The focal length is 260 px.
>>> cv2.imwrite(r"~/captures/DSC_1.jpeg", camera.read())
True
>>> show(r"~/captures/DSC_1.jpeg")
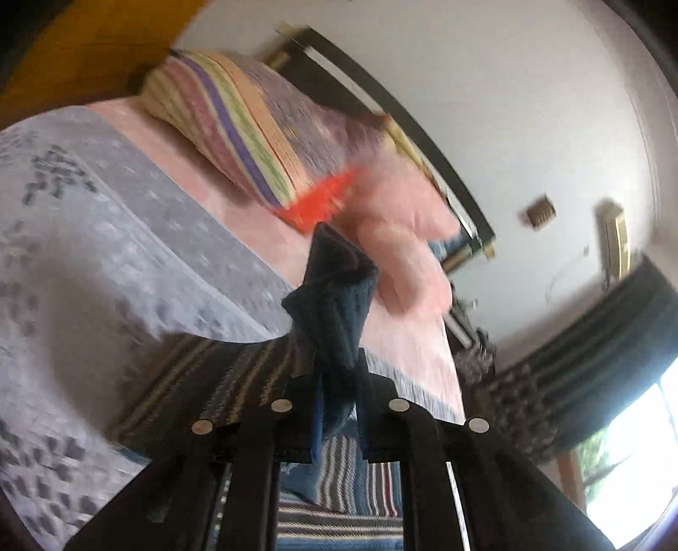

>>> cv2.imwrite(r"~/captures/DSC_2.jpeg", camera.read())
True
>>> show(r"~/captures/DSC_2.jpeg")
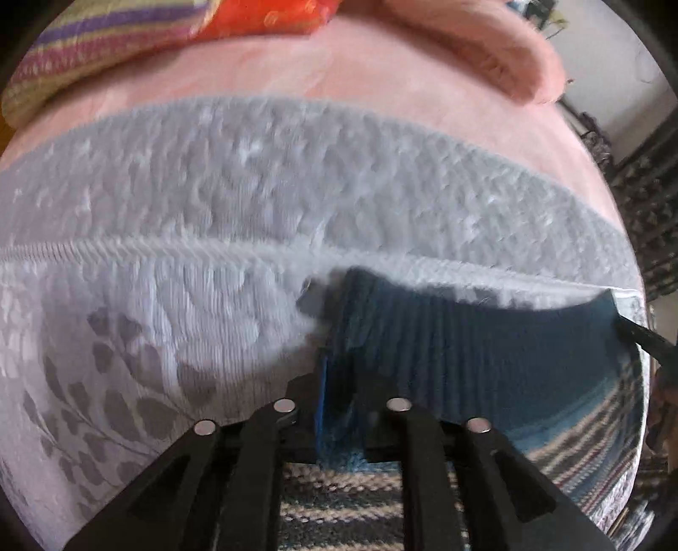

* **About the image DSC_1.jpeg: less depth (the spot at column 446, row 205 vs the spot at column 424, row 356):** spot at column 424, row 356
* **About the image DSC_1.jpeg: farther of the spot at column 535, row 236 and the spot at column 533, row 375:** spot at column 533, row 375
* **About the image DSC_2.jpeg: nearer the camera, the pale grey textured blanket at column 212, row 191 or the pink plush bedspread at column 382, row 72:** pale grey textured blanket
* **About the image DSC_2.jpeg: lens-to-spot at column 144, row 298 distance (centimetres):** 11.2
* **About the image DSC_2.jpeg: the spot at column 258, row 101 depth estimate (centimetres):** 17.1
